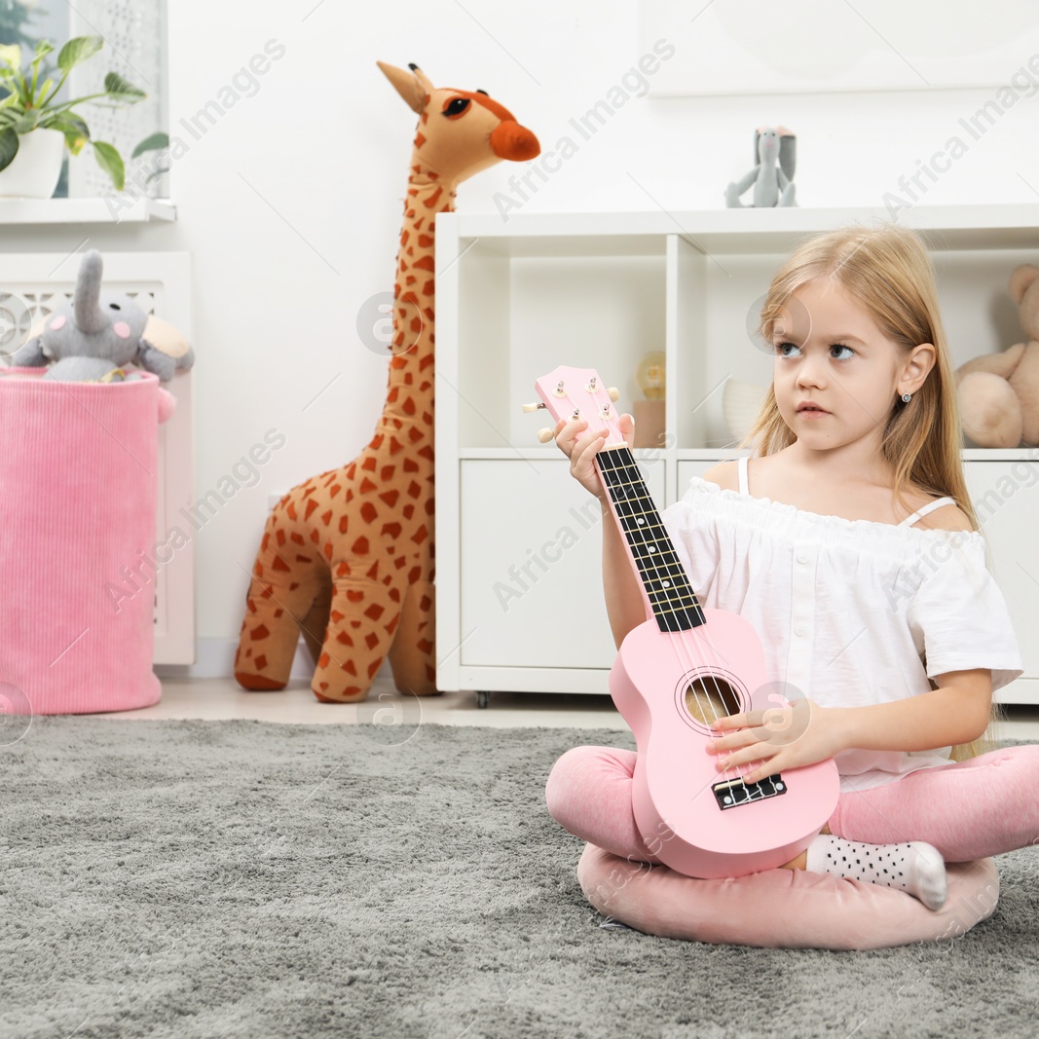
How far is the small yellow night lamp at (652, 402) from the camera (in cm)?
210.5
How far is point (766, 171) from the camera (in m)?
2.04
